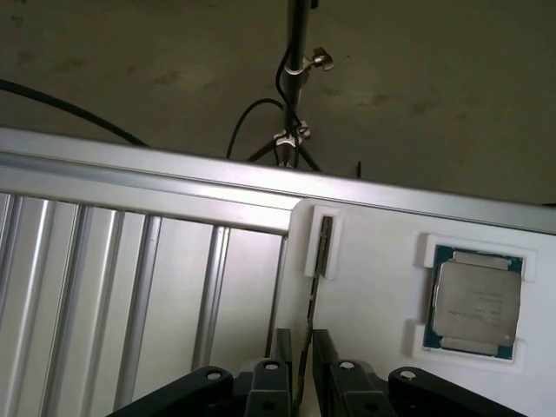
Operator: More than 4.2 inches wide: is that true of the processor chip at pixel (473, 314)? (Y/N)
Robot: N
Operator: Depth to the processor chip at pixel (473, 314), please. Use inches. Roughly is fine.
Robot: 7 inches
